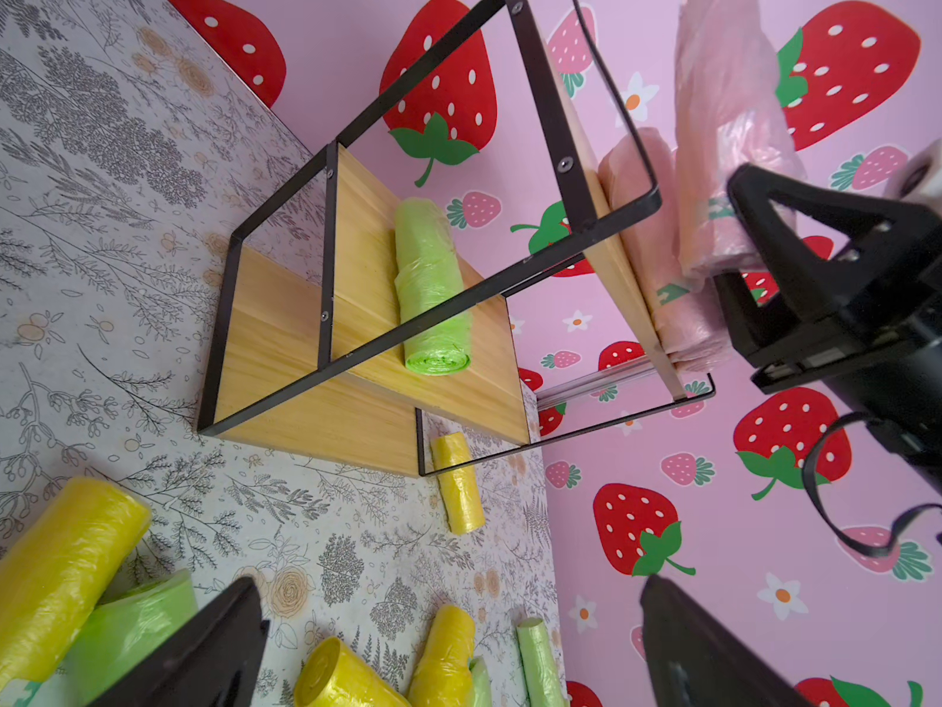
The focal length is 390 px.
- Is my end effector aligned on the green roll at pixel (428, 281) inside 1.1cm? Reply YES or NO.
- NO
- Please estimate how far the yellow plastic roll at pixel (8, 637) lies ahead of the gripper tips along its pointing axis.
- ~6cm
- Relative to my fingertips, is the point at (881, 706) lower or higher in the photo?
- lower
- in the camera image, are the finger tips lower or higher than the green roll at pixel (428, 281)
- lower
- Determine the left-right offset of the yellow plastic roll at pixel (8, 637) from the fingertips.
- 23cm left
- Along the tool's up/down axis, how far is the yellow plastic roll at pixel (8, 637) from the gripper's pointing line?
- 11cm down
